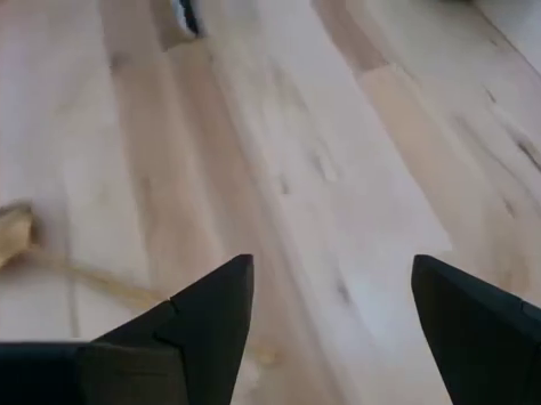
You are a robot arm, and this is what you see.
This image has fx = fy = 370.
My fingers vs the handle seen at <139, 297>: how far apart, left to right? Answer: left: 10.5 cm
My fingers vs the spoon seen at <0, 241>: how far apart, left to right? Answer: left: 19.0 cm
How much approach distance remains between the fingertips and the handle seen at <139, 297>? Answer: approximately 8.4 cm
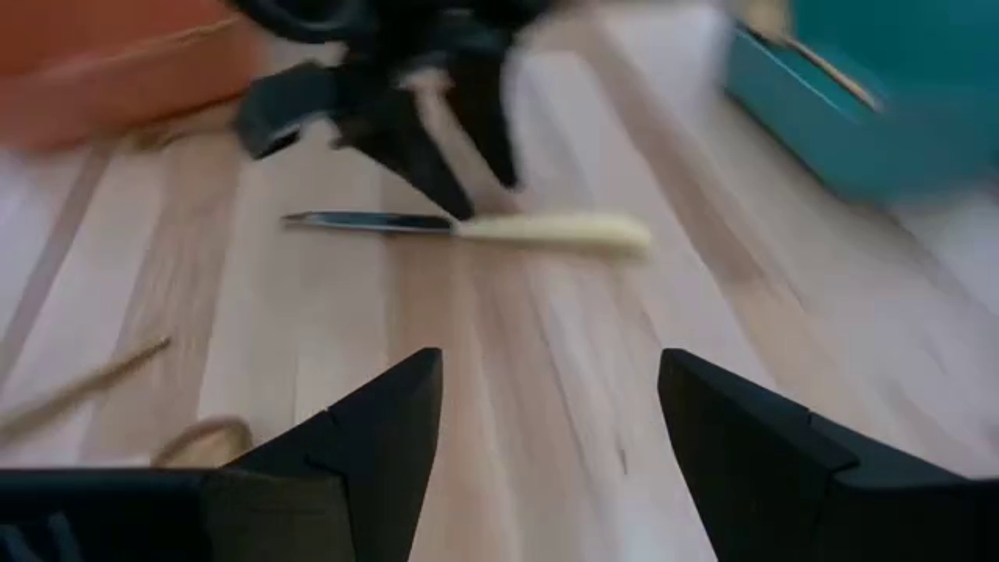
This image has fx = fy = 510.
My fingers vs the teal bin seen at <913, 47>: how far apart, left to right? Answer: right: 28.6 cm
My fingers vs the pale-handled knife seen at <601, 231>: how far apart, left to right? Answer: right: 4.4 cm
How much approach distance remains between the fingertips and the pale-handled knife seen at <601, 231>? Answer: approximately 19.4 cm
